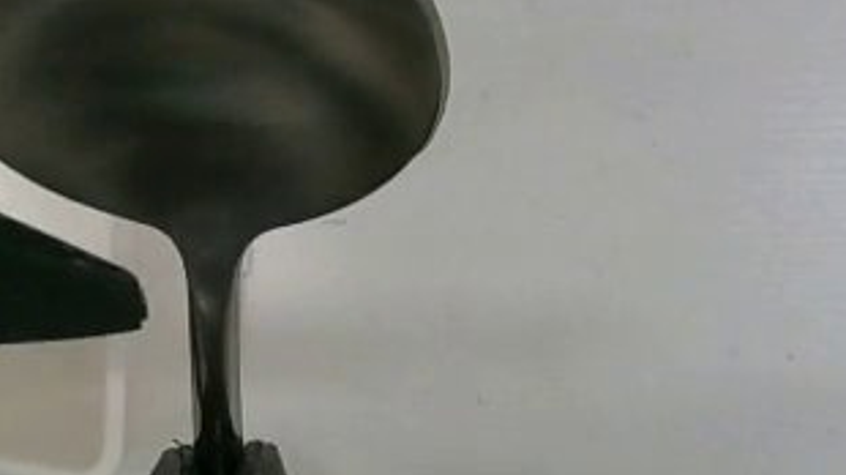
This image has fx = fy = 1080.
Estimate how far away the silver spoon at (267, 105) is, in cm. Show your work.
True size ≈ 4.1 cm
Edge pixels: (99, 208), (433, 6)
Size in pixels = √((433 − 99)² + (208 − 6)²) = 390 px
Depth = focal length × true size ÷ size in pixels = 1080 × 4.1 ÷ 390 = 11.4 cm
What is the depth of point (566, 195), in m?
0.35
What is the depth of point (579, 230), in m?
0.35
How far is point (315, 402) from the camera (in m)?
0.39
